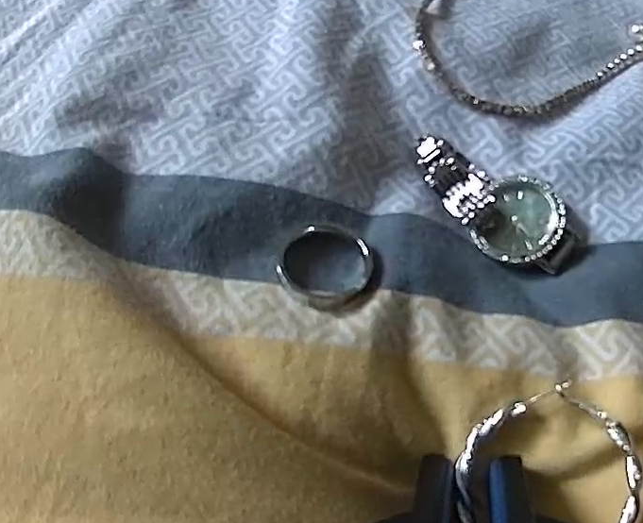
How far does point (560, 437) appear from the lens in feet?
0.336

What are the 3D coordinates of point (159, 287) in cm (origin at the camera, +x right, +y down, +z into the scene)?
(-3.4, 0.5, 11.6)

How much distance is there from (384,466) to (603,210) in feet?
0.284

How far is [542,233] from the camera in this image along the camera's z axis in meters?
0.131

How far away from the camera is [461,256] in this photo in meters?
0.127

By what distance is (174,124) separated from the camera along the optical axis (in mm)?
143

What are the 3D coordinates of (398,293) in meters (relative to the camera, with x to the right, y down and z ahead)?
(0.016, 0.007, 0.119)

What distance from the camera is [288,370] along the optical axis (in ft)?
0.348

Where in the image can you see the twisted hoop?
[581, 475]

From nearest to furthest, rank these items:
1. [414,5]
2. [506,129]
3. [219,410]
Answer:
[219,410] → [506,129] → [414,5]

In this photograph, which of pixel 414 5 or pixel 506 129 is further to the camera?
pixel 414 5

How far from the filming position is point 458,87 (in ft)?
0.520

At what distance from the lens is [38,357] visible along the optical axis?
10.0cm

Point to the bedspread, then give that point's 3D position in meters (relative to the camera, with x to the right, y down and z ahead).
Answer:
(9, 82), at (-0.097, -0.054, 0.152)

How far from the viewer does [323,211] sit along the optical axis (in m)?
0.131

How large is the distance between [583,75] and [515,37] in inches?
1.02

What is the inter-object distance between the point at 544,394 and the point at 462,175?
60 mm

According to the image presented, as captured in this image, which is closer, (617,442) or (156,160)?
(617,442)
